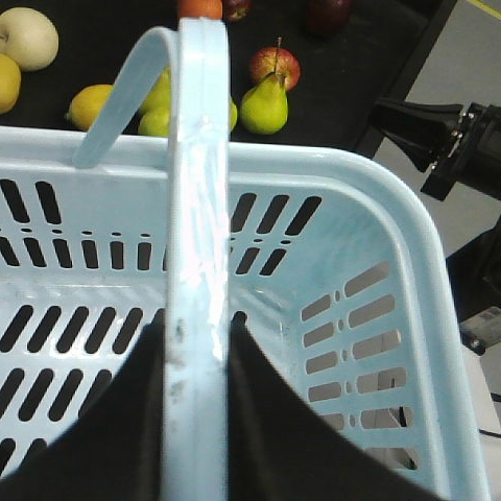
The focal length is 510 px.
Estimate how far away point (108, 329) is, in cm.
34.5
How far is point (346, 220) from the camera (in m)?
0.252
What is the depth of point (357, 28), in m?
0.970
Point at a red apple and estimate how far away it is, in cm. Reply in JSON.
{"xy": [271, 60], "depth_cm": 76.6}
